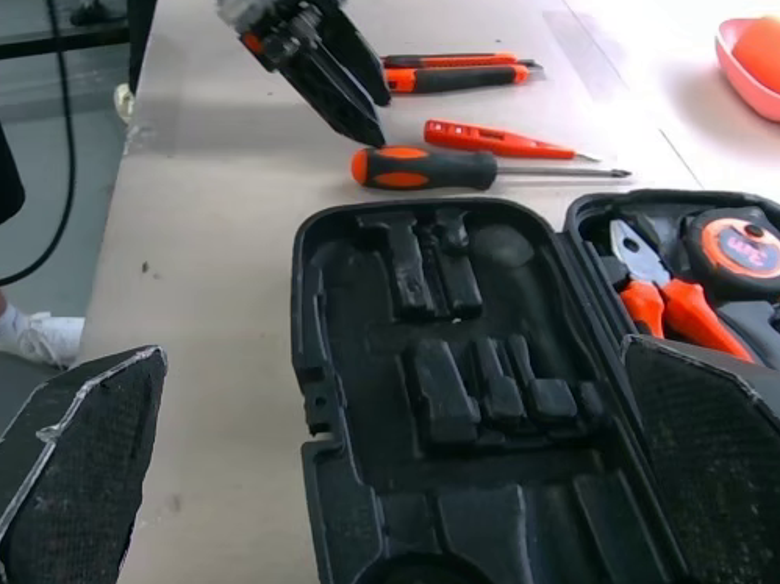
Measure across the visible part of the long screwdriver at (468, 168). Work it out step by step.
Real size ≈ 14.1 cm
Edge pixels: (352, 168), (579, 168)
Apparent size = 579 − 352 = 227 px
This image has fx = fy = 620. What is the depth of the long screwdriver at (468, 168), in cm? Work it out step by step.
Distance from the camera = focal length × real size / apparent size = 620 × 14.1 / 227 = 38.5 cm
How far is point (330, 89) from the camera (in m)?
0.354
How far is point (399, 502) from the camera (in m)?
0.234
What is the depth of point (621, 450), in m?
0.243
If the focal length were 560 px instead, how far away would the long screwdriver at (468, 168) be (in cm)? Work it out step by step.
Distance from the camera = focal length × real size / apparent size = 560 × 14.1 / 227 = 34.8 cm
